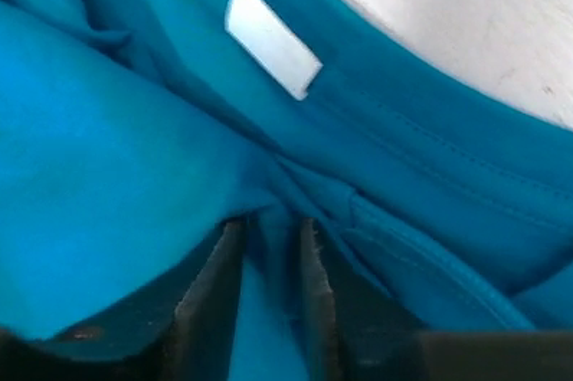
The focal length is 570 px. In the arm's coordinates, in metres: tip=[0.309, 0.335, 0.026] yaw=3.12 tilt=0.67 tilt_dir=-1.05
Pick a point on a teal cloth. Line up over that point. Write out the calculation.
Teal cloth: at (267, 291)
Spot straight below the gripper: (271, 230)
Error right in the image: about 0.002 m
Error up in the image: about -0.014 m
Image right, in the arm's axes = (cos(yaw), sin(yaw)) = (cos(3.12), sin(3.12)) = (-1.000, 0.022)
Image up, in the arm's axes = (-sin(yaw), cos(yaw)) = (-0.022, -1.000)
Move = error right * image right + error up * image up = 0.002 * (-1.000, 0.022) + (-0.014) * (-0.022, -1.000) = (-0.002, 0.014) m
Goal = tip + move = (0.309, 0.335) + (-0.002, 0.014) = (0.307, 0.349) m
Distance to move = sqrt((-0.002)^2 + 0.014^2) = 0.014 m
Lined up already (within 0.02 m)? 0.014 < 0.02, so yes
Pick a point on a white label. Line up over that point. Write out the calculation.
White label: at (274, 36)
Spot straight below the gripper: (271, 230)
Error right in the image: about 0.000 m
Error up in the image: about 0.050 m
Image right, in the arm's axes = (cos(yaw), sin(yaw)) = (cos(3.12), sin(3.12)) = (-1.000, 0.022)
Image up, in the arm's axes = (-sin(yaw), cos(yaw)) = (-0.022, -1.000)
Move = error right * image right + error up * image up = 0.000 * (-1.000, 0.022) + 0.050 * (-0.022, -1.000) = (-0.001, -0.050) m
Goal = tip + move = (0.309, 0.335) + (-0.001, -0.050) = (0.308, 0.285) m
Distance to move = sqrt((-0.001)^2 + (-0.050)^2) = 0.050 m
Lined up already (within 0.02 m)? 0.050 >= 0.02, so no
